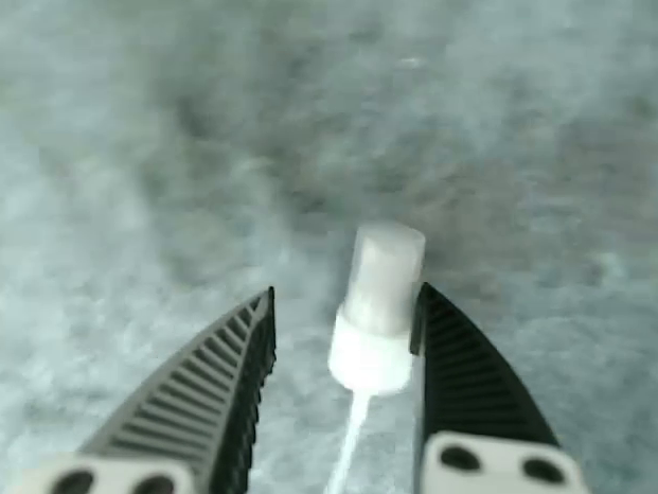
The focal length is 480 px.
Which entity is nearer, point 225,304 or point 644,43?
point 644,43

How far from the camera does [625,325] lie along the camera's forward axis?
13.3 centimetres

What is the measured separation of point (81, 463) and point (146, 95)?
0.089 m

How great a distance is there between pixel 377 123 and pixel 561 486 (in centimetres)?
8.6

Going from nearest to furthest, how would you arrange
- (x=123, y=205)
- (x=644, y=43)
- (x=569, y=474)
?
1. (x=569, y=474)
2. (x=644, y=43)
3. (x=123, y=205)

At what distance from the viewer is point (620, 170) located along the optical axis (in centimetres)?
11.9

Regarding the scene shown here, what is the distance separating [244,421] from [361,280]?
4.9cm

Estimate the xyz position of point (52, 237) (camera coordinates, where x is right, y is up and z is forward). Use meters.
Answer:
(-0.081, 0.003, 0.140)

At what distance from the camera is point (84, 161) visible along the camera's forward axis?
131 millimetres

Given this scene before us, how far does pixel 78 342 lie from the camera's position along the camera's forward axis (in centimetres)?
15.2

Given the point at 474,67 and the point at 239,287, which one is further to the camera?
the point at 239,287

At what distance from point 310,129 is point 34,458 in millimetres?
154

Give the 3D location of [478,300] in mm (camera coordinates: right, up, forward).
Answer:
(42, -15, 135)

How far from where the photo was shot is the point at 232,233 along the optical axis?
0.441 feet

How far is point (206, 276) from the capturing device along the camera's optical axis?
14.0cm

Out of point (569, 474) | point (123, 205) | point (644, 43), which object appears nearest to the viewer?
point (569, 474)

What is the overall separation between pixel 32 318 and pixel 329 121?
4.40 inches

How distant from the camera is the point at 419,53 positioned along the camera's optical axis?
115mm

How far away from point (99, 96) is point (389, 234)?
0.275ft

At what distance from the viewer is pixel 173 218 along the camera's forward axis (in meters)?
0.134

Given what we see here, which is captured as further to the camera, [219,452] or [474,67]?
[474,67]

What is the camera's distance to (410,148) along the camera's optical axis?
0.401ft

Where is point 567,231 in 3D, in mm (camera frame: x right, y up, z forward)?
(62, 4, 126)
